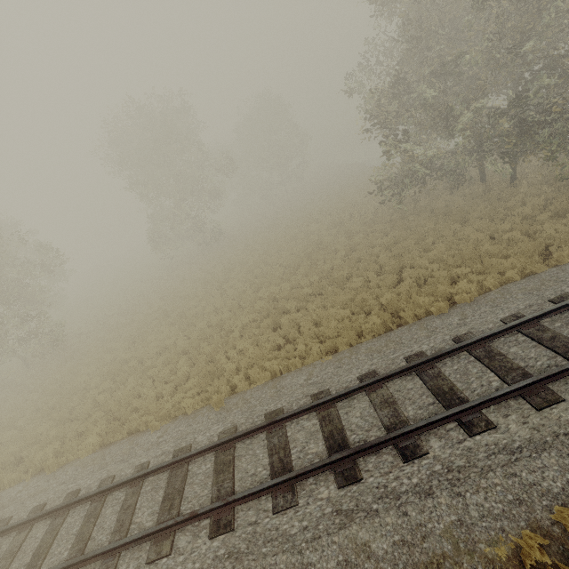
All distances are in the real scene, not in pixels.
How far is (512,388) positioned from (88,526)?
10201 mm

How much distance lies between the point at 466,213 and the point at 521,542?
14512mm

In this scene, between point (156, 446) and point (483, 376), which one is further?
point (156, 446)

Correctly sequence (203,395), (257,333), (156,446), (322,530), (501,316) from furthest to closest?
(257,333) → (203,395) → (156,446) → (501,316) → (322,530)

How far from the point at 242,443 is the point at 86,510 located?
440cm

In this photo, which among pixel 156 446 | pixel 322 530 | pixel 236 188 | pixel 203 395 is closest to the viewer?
pixel 322 530

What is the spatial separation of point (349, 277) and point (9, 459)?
53.0ft

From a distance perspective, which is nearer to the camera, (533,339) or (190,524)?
(190,524)

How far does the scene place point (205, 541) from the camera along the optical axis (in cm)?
569

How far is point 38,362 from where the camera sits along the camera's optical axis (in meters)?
19.5

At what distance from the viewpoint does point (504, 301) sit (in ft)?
27.9

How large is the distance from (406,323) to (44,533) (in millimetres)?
11856

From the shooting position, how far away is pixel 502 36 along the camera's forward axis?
1123 cm

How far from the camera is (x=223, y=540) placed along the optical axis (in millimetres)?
5586

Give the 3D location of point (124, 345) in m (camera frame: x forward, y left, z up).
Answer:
(16.55, 9.28, -3.54)

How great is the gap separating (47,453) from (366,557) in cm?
1213

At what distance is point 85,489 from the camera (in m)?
8.03

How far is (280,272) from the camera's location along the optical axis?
17547 millimetres

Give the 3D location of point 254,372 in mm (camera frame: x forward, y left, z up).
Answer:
(10195, 1067, -3138)

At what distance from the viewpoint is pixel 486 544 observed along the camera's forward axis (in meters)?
4.36

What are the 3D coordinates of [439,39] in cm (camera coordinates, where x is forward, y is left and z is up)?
(1240, -676, 1067)

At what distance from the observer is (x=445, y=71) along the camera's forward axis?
1322cm

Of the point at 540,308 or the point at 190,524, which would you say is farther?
the point at 540,308
